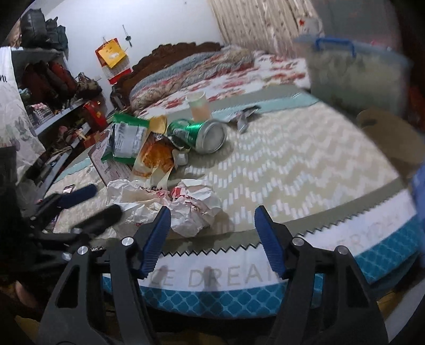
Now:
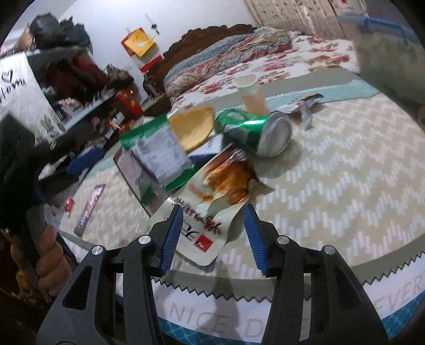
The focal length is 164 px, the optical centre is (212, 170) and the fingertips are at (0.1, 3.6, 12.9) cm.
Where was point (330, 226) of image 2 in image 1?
[251, 196]
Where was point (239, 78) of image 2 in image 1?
[197, 93]
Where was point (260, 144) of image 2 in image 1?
[197, 142]
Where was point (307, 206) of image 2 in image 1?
[233, 184]
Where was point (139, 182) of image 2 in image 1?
[106, 172]
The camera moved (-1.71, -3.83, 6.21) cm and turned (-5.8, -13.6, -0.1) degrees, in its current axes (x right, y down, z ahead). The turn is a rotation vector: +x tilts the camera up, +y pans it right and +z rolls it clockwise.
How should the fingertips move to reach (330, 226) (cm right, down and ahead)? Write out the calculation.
In image 1: (251, 196)
Lens distortion: too large to triangulate
Depth ≈ 11.4 cm
Right of the camera ≈ 10.8 cm
Down from the camera ≈ 5.1 cm
Offset = (right, down, depth) - fingertips = (10.8, 5.1, 11.4) - (0.1, 3.6, 12.9) = (10.7, 1.5, -1.5) cm
Would the fingertips close on that exact spot? no
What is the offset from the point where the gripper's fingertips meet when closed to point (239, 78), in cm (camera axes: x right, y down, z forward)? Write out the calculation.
In image 1: (197, 93)
Lens distortion: too large to triangulate
Depth ≈ 25.3 cm
Right of the camera ≈ 4.8 cm
Down from the camera ≈ -16.3 cm
Offset = (right, down, depth) - fingertips = (4.8, -16.3, 25.3) - (0.1, 3.6, 12.9) = (4.7, -19.9, 12.4) cm
Would the fingertips close on that exact spot? no
